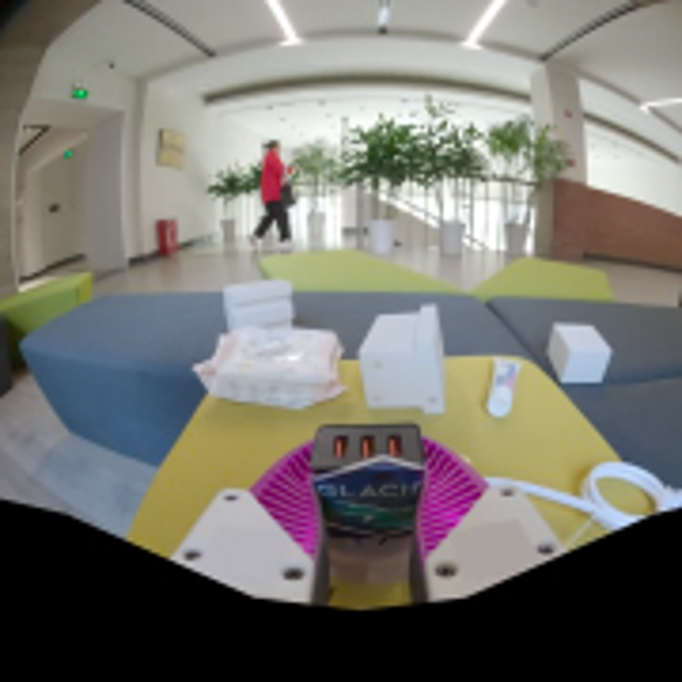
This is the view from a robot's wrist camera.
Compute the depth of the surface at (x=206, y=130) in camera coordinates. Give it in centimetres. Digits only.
509.2
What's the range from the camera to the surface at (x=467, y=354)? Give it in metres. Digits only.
0.530
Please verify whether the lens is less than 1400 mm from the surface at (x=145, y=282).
no
